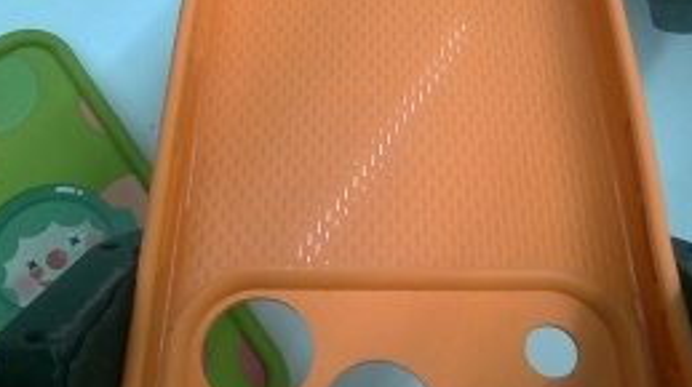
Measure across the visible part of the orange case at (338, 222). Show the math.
Actual size ~ 6.8 cm
Edges: (150, 222), (663, 222)
Size in the image = 663 - 150 = 513 px
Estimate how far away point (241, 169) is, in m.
0.087
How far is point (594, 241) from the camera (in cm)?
8.2
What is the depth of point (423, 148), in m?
0.089
